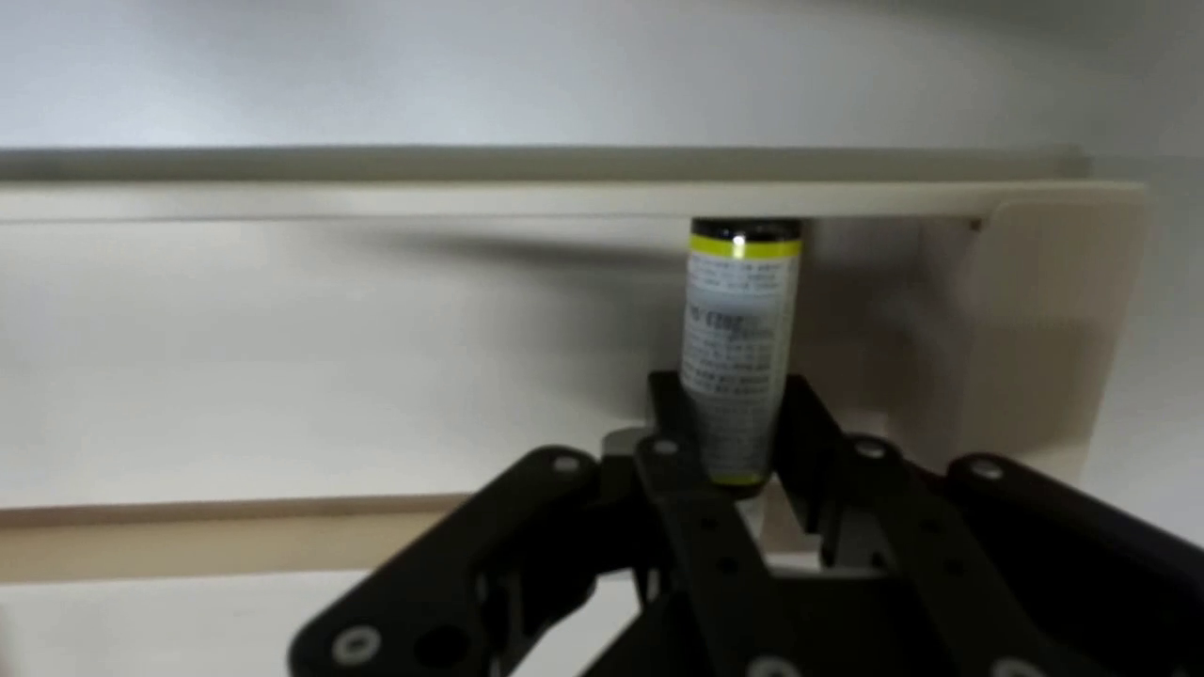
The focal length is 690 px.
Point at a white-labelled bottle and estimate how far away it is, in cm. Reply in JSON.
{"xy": [739, 324], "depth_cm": 14.3}
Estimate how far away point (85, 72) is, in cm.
14.5
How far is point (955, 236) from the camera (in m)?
0.153
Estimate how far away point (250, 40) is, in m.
0.146
